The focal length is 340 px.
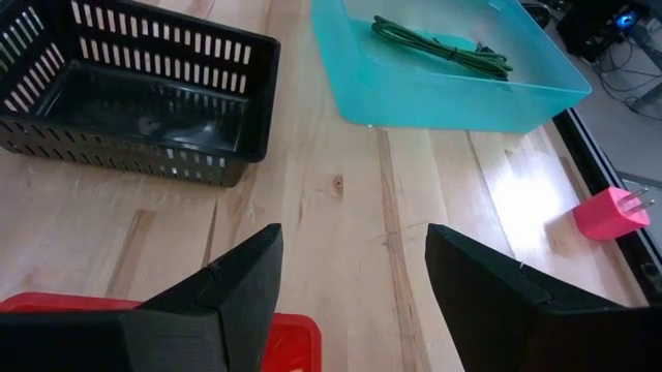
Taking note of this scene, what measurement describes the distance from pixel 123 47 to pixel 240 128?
9.8 centimetres

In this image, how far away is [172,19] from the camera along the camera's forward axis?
0.224m

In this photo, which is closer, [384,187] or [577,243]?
[384,187]

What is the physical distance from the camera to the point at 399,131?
1.020 ft

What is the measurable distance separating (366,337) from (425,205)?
0.117 meters

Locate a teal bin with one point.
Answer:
[455,76]

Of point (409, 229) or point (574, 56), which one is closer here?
point (409, 229)

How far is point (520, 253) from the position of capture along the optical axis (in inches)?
10.72

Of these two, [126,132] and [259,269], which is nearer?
[259,269]

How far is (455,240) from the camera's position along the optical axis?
0.094 meters

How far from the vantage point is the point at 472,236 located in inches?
10.51

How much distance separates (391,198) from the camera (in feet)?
0.864

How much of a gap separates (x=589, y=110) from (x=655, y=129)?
2.145ft

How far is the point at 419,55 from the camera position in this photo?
39.9 cm

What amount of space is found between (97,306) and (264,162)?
0.472 ft

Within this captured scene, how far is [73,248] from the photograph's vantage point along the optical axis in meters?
0.179

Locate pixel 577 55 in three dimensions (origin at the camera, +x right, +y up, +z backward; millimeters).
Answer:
(2119, 1097, -2823)

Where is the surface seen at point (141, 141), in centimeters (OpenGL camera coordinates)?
(-9.6, 2.2, -17.1)
